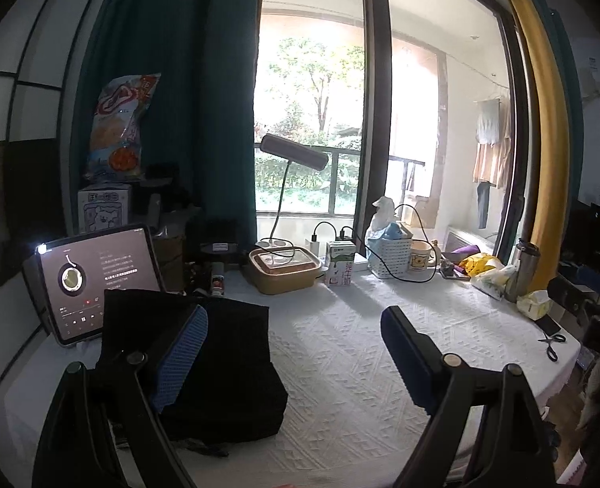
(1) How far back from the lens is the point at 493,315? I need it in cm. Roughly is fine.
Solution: 45cm
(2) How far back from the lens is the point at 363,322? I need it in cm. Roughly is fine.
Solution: 46cm
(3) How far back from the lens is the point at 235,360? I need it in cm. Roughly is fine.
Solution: 27cm
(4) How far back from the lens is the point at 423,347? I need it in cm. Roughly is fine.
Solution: 8cm
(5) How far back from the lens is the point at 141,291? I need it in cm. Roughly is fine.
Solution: 31cm
